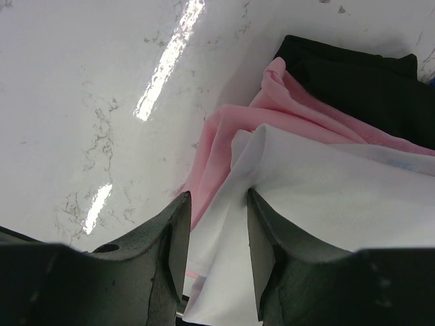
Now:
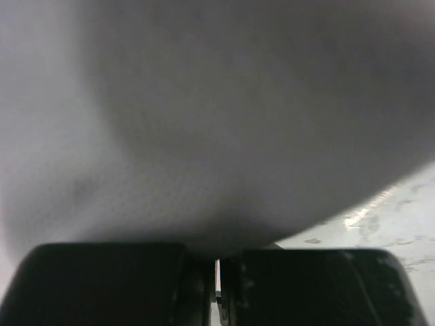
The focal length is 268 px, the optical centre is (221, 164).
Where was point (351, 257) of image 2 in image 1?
on the gripper
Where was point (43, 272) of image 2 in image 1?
on the gripper
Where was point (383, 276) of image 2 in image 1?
on the gripper
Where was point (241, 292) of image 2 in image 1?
on the gripper
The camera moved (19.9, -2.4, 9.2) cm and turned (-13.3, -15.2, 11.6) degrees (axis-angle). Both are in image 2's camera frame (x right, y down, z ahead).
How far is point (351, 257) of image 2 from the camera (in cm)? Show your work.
Same point in image 1: it moves with the camera, so can't triangulate
Estimated depth ≈ 3.3 cm
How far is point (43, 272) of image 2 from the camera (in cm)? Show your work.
Same point in image 1: it moves with the camera, so can't triangulate
Estimated depth ≈ 3.2 cm
